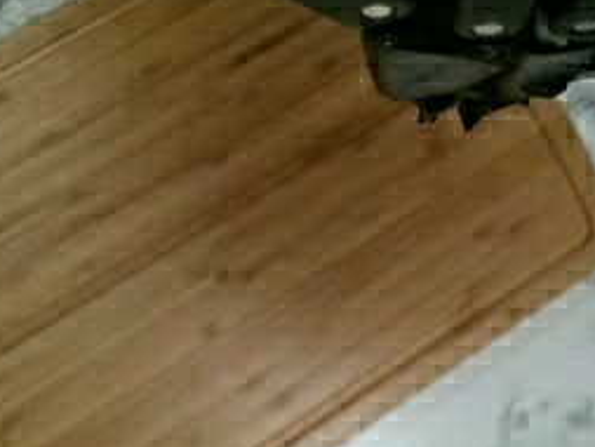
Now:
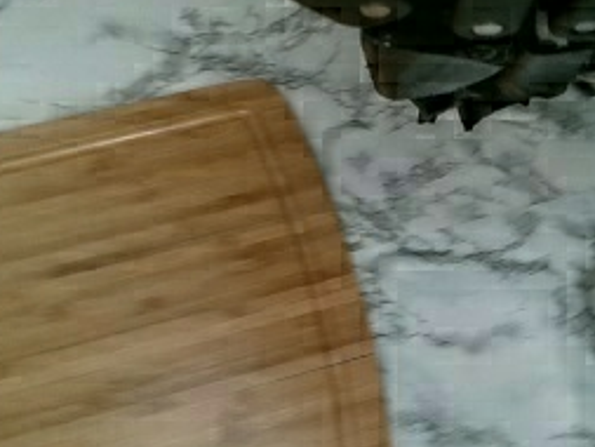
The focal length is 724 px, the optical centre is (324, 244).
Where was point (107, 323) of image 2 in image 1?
[291, 95]
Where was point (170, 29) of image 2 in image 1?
out of view
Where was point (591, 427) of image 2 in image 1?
out of view
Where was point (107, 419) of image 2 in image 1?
[320, 170]
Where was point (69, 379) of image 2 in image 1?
[277, 148]
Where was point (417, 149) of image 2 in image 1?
out of view
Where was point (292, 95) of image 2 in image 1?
out of view
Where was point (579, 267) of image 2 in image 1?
out of view
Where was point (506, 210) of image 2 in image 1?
out of view
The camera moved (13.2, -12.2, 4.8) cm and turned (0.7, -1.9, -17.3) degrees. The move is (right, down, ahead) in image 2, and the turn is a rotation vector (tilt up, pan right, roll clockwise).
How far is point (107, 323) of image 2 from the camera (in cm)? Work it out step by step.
In image 1: (291, 95)
Lens distortion: small
Corrected for the turn = (291, 95) rotated by (-0.7, 1.9, 17.3) degrees = (359, 105)
Shift in x = 359 - 107 = 252 px
Pixels from centre = 359 - 324 = 35 px
Depth = (focal length * move right - pixels from centre * move ahead) / shift = (724 * 13.2 - 35 * 4.8) / 252 = (9556.8 - 168) / 252 = 9388.8 / 252 = 37.3 cm
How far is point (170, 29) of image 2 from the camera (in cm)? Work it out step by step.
In image 1: out of view, so can't triangulate
Estimated depth ~ 43.3 cm
